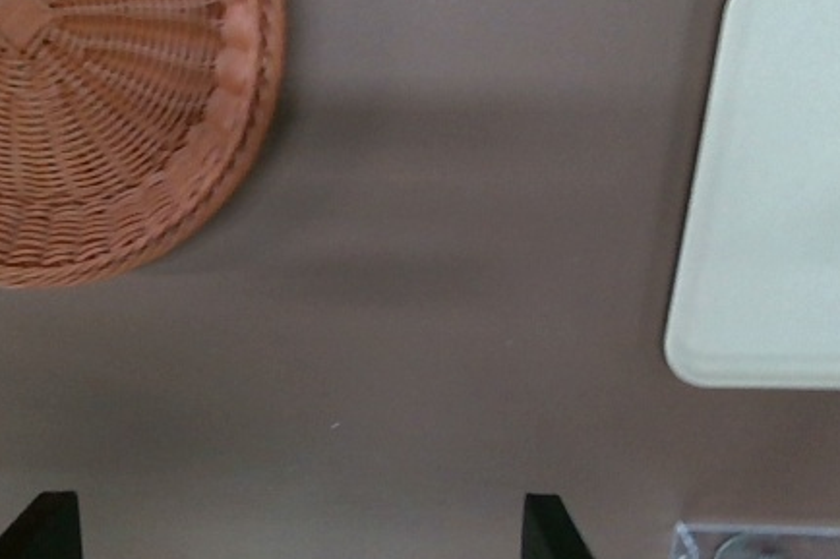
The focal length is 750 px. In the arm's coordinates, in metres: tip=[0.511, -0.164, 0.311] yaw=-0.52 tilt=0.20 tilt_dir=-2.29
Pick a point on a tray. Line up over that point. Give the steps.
Tray: at (823, 178)
Spot straight below the gripper: (359, 168)
Offset right in the image ≈ 0.276 m
Offset up in the image ≈ -0.005 m
Image right, in the arm's axes = (cos(yaw), sin(yaw)) = (cos(-0.52), sin(-0.52)) = (0.868, -0.497)
Image up, in the arm's axes = (-sin(yaw), cos(yaw)) = (0.497, 0.868)
Move = offset right × image right + offset up × image up = 0.276 × (0.868, -0.497) + (-0.005) × (0.497, 0.868) = (0.237, -0.142) m
Target = tip + move = (0.511, -0.164) + (0.237, -0.142) = (0.748, -0.306) m
Length of the move = √(0.237² + (-0.142)²) = 0.276 m
Lined up before moving (within 0.02 m)? 0.276 ≥ 0.02, so no
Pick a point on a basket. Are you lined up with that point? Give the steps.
Basket: at (10, 24)
Spot straight below the gripper: (359, 168)
Offset right in the image ≈ -0.192 m
Offset up in the image ≈ 0.086 m
Image right, in the arm's axes = (cos(yaw), sin(yaw)) = (cos(-0.52), sin(-0.52)) = (0.868, -0.497)
Image up, in the arm's axes = (-sin(yaw), cos(yaw)) = (0.497, 0.868)
Move = offset right × image right + offset up × image up = -0.192 × (0.868, -0.497) + 0.086 × (0.497, 0.868) = (-0.124, 0.170) m
Target = tip + move = (0.511, -0.164) + (-0.124, 0.170) = (0.387, 0.006) m
Length of the move = √((-0.124)² + 0.170²) = 0.210 m
Lined up (within 0.02 m)? 0.210 ≥ 0.02, so no
